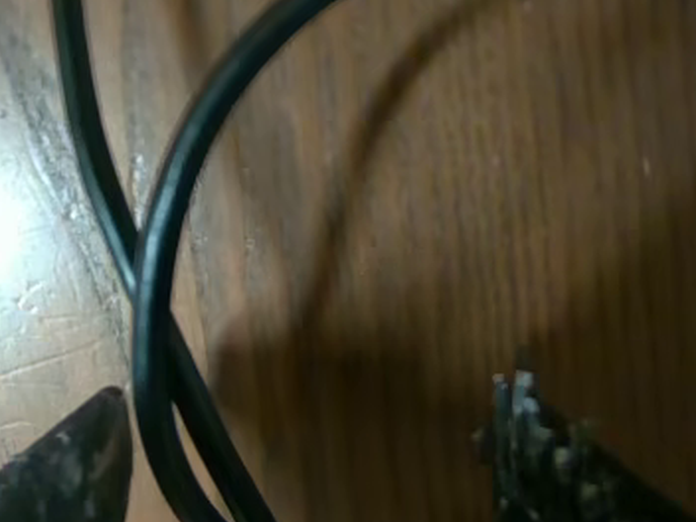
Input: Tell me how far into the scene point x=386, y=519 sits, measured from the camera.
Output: Point x=386, y=519 sits about 125 mm away.
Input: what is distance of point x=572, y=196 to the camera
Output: I'd say 120 mm.
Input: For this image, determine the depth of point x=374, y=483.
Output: Close to 123 mm.
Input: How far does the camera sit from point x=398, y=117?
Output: 115 mm.
